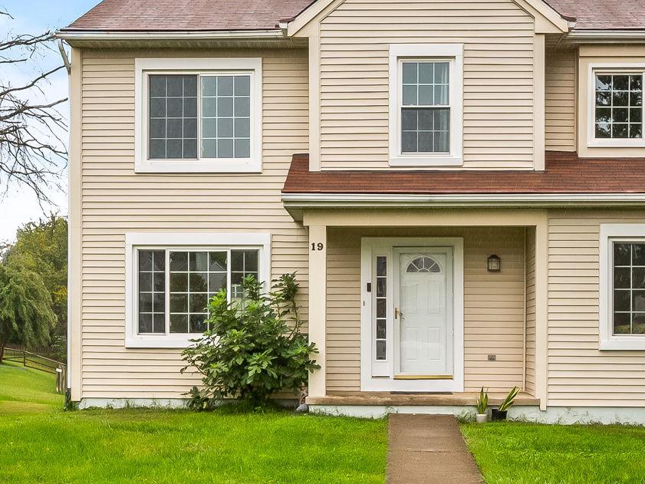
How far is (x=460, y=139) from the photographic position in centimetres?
1349

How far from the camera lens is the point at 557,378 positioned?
12796mm

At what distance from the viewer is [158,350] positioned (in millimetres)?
14394

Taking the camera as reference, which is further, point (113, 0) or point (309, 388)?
point (113, 0)

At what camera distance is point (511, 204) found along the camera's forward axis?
1254cm

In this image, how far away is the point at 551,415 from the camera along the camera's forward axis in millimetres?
12769

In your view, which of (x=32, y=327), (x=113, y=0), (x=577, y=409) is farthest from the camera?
(x=32, y=327)

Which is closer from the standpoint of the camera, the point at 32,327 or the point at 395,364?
the point at 395,364

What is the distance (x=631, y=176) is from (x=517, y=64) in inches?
98.2

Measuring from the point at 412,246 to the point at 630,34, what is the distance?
490cm

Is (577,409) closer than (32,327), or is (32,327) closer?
(577,409)

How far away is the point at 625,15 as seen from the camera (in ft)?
47.3

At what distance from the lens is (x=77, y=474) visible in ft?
26.7

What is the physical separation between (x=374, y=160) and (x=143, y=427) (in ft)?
17.3

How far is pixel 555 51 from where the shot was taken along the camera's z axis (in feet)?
46.4

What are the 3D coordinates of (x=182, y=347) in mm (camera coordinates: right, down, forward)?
(-2199, 1694, 14280)

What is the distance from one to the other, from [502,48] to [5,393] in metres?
19.7

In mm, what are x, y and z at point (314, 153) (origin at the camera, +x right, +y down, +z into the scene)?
(-84, -1389, 13678)

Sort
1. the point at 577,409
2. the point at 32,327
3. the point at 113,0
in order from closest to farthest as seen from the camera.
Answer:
the point at 577,409 < the point at 113,0 < the point at 32,327

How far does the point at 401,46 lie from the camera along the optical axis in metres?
13.6

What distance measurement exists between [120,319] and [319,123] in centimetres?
452

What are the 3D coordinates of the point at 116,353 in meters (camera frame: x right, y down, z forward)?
(-3.27, 1.79, 14.48)

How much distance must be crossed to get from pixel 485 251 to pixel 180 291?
497 cm
